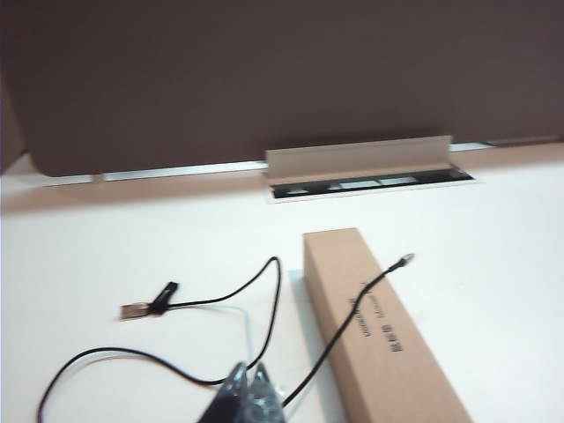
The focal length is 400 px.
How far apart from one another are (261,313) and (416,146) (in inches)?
19.96

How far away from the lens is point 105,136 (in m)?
0.717

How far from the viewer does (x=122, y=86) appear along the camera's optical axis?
677 millimetres

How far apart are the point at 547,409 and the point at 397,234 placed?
287 mm

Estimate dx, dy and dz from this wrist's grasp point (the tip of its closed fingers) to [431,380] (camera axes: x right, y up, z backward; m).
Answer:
(0.111, -0.082, -0.194)

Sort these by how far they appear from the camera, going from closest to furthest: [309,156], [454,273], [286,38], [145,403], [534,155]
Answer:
[145,403] → [454,273] → [286,38] → [309,156] → [534,155]

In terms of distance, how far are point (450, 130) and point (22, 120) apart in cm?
80.0

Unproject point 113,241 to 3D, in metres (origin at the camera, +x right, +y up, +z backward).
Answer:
(-0.256, -0.041, -0.583)

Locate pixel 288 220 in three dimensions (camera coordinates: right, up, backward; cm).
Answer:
(-0.2, -1.3, -62.6)

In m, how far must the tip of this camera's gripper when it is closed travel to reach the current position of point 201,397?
0.297

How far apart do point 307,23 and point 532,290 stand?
52.1 centimetres

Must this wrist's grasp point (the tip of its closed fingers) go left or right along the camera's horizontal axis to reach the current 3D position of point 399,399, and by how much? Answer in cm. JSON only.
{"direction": "right", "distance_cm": 8.5}

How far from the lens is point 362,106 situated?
0.766 m

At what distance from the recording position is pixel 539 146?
88.6 cm

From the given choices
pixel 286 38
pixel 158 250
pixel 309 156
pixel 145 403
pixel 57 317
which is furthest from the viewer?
pixel 309 156

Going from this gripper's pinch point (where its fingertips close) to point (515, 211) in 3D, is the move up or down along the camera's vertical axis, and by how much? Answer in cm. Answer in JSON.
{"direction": "up", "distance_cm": 3.9}

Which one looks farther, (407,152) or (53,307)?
(407,152)

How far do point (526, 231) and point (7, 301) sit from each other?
27.12 inches

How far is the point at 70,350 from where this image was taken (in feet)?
1.328

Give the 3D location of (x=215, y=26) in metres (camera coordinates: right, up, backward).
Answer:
(-0.120, 0.301, -0.651)

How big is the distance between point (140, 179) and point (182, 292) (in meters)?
0.373

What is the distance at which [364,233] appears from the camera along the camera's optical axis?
1.927ft

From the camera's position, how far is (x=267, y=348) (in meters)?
0.402

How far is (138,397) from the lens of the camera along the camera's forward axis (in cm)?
35.5

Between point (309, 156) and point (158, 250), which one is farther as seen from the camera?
point (309, 156)

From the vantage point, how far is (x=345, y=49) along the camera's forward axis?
0.705m

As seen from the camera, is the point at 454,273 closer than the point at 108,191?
Yes
